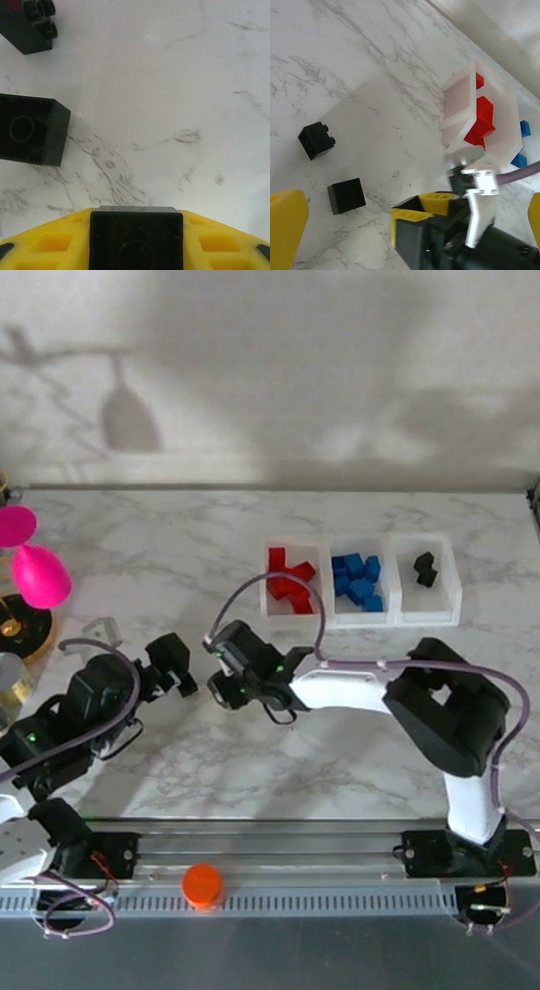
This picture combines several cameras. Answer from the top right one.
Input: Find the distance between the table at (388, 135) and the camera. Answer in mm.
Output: 325 millimeters.
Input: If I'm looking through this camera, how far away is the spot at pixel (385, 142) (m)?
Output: 0.318 meters.
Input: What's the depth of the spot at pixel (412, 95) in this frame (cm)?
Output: 38.0 centimeters.
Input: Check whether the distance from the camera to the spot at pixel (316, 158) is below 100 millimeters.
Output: Nope.
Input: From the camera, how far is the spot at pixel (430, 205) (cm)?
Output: 26.0 centimeters.
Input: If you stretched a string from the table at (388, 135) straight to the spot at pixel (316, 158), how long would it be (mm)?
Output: 106 millimeters.
